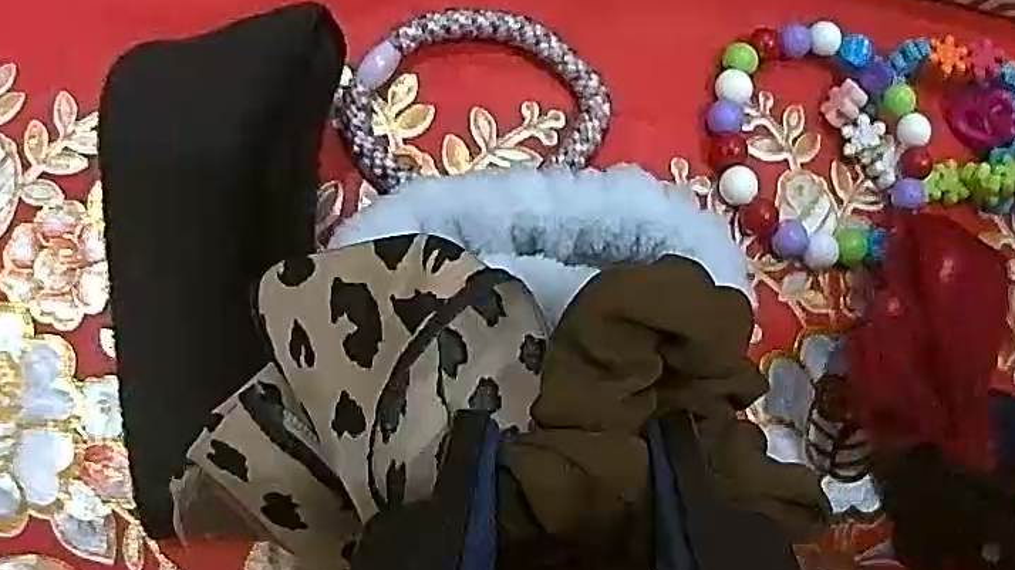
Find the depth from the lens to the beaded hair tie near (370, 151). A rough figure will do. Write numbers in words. Nineteen centimetres.
